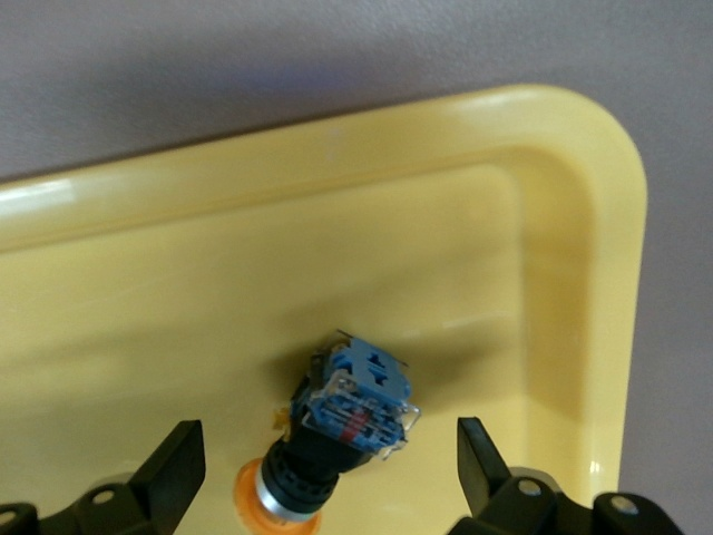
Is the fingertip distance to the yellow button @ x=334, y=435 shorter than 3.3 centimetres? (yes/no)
Yes
